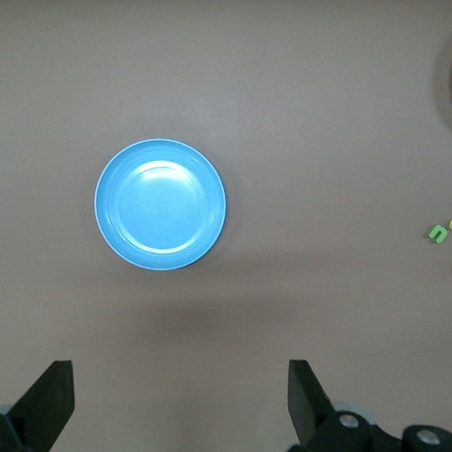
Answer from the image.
To aim the arm at the blue plate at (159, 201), jog it 6.1 centimeters to the left and 7.0 centimeters up.
Counting only the direction the gripper points, the blue plate is ahead of the jaw tips by 40.4 centimeters.
